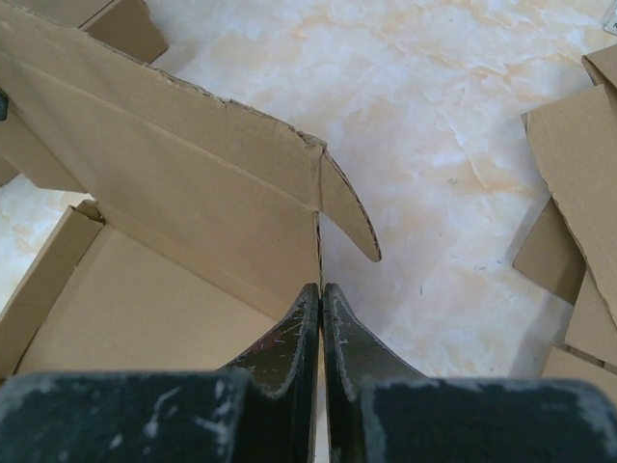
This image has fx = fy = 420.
Prompt: the spot at 92,330 further than 20 cm from cam
Response: yes

Prompt: From the spot at 286,227, how far is the spot at 205,186? Answer in cm. Roughly is fine.
Response: 4 cm

Prompt: Which is the closer of the two, the spot at 194,357 or the spot at 286,227?
Response: the spot at 286,227

Prompt: which of the spot at 570,231 and the spot at 325,107 does the camera see from farther away
Response: the spot at 325,107

Prompt: How far does the spot at 61,285 lie from the point of view of this shot? Answer in cm. Roughly is fine.
Response: 32 cm

Prompt: The spot at 205,186 closer than 8 cm to the lens?
Response: no

Prompt: What's the distance between the spot at 194,357 and the spot at 570,231? Answer in cm. Roughly is fine.
Response: 25 cm

Prompt: Estimate, in the real 3D scene, the distance from the spot at 61,285 to the spot at 92,330. Answer in cm. Roughly is fine.
Response: 4 cm

